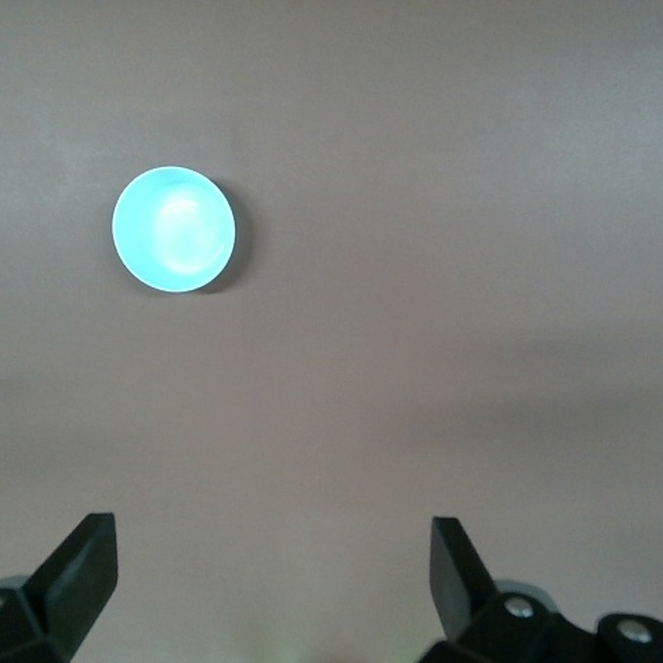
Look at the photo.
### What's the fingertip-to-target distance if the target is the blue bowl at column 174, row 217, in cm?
The fingertips are 44.7 cm from the blue bowl.

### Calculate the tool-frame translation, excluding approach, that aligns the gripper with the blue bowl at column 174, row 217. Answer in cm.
Move 12.9 cm left and 13.4 cm up.

